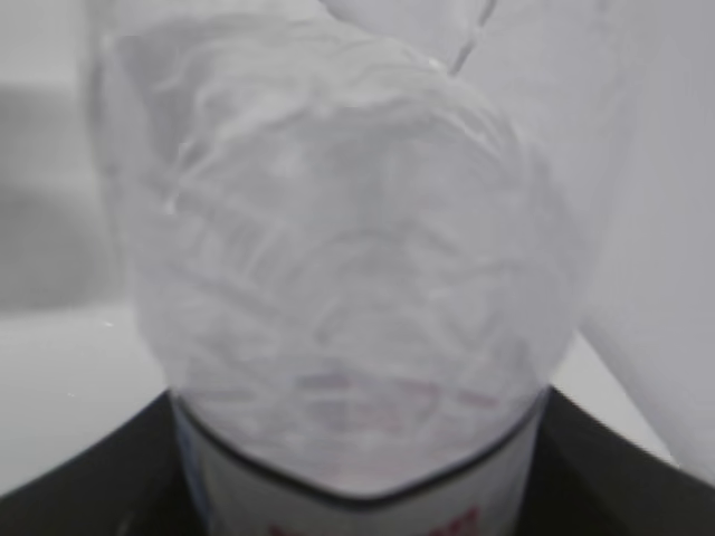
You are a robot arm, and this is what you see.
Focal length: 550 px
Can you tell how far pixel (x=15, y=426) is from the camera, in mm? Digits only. 189
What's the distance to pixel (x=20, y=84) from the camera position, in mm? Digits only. 310
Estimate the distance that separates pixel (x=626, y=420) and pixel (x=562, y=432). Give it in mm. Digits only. 300
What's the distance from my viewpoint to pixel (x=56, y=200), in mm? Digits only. 264
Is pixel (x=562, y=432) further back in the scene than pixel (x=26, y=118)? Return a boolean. false
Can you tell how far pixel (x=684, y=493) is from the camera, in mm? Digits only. 63
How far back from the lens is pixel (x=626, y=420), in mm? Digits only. 335
